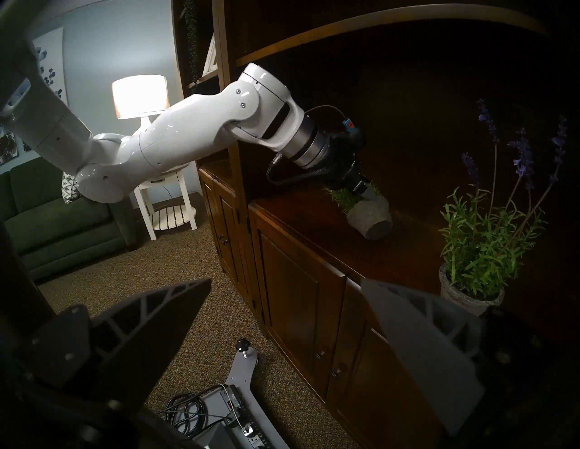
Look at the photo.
Prompt: How far from the camera would you say pixel (123, 74) is?
Response: Around 191cm

Prompt: Between pixel (120, 127) and pixel (160, 77), which is nearer the lens?
Response: Pixel (160, 77)

Prompt: Pixel (134, 211): less than 110cm from camera?
Response: No

Prompt: Please give distance of pixel (120, 127) from pixel (357, 172).
Response: Around 277cm

